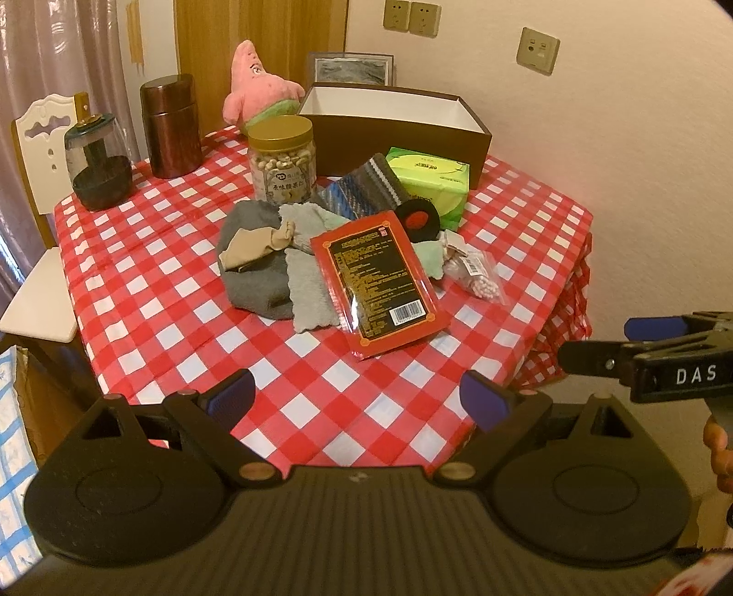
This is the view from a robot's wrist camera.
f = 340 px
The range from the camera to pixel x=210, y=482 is 2.1 inches.
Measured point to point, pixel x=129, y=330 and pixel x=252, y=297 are 6.4 inches apart.
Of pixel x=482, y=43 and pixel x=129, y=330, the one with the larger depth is pixel x=482, y=43.
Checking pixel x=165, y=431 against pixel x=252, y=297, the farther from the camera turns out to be pixel x=252, y=297.
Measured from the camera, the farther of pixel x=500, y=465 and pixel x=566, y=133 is pixel x=566, y=133.
